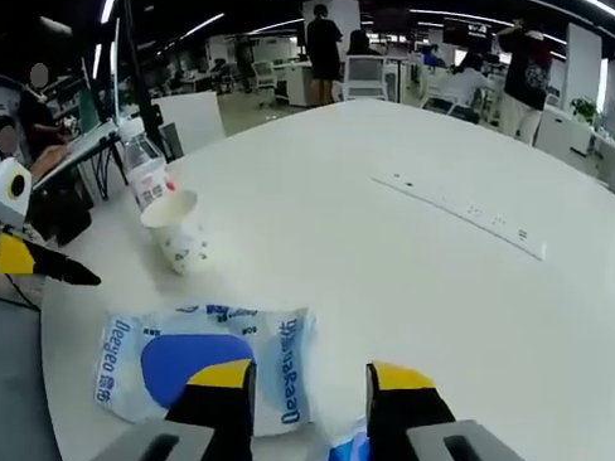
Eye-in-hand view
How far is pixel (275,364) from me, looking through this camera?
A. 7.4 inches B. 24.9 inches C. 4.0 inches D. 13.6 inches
A. 7.4 inches
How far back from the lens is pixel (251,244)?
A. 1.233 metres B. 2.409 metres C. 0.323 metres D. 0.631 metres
C. 0.323 metres
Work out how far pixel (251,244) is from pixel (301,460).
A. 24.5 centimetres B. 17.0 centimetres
A. 24.5 centimetres
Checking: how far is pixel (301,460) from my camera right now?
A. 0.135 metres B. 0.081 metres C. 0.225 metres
A. 0.135 metres
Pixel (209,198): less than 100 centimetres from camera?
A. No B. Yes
B. Yes
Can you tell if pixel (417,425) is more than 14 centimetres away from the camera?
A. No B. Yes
A. No
